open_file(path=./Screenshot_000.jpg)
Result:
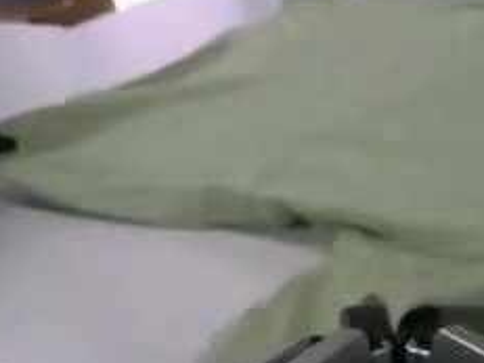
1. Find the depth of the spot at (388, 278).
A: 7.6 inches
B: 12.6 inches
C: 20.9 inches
B
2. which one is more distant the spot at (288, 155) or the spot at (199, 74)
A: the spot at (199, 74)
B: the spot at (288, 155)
A
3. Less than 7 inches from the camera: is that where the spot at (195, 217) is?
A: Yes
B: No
B
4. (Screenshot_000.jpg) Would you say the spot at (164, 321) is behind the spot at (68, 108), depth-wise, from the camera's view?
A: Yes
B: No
B
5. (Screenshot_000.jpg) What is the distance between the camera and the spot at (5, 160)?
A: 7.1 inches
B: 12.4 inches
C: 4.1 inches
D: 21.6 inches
D
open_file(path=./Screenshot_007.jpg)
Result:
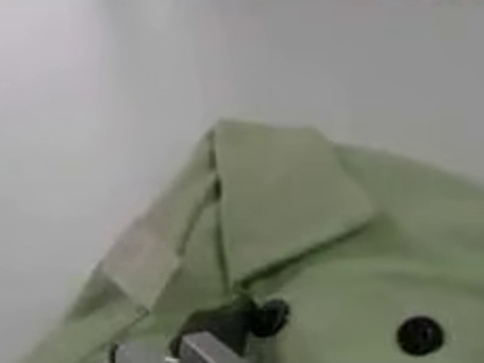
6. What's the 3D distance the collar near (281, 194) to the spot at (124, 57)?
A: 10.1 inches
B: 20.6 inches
A
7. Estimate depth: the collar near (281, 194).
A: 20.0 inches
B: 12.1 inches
B
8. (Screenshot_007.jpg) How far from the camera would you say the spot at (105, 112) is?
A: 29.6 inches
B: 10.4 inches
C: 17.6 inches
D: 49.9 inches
C
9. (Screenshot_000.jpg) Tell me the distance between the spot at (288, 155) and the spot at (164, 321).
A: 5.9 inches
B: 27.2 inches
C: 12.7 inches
A
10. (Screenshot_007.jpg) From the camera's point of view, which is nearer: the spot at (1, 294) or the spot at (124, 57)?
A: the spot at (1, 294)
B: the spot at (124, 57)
A
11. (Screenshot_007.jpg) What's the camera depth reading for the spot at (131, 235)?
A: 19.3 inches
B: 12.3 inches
B
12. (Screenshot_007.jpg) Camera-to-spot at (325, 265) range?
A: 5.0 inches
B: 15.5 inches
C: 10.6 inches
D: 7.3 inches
C
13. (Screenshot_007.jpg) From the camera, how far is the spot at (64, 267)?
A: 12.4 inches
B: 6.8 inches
A
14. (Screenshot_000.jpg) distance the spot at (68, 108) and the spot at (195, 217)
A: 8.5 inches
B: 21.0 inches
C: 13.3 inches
A
